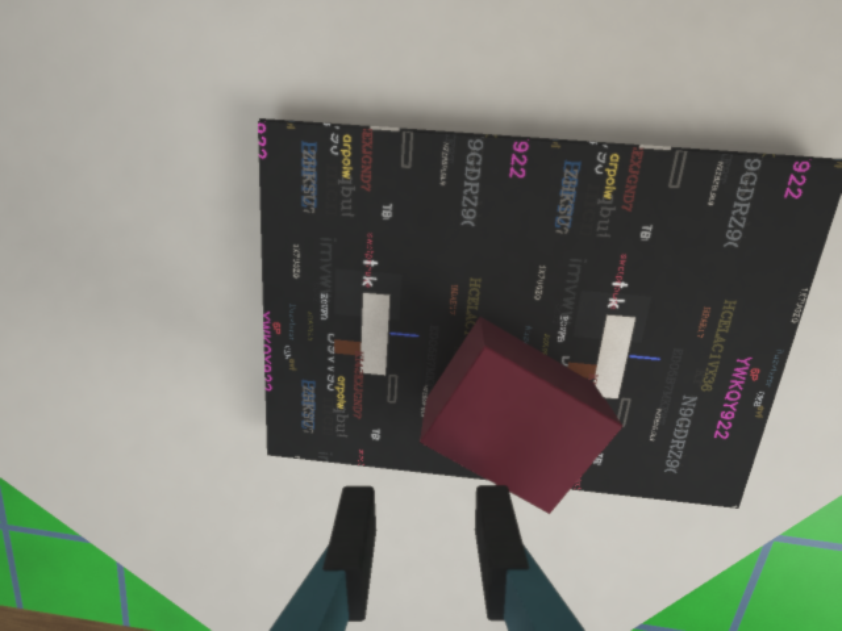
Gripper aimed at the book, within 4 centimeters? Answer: No
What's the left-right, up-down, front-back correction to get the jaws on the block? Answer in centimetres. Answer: Right by 2.7 centimeters; up by 2.6 centimeters; forward by 0.7 centimeters
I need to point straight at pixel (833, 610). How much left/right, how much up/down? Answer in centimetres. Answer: Right by 17.7 centimeters; down by 8.7 centimeters
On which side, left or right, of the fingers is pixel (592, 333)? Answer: Right
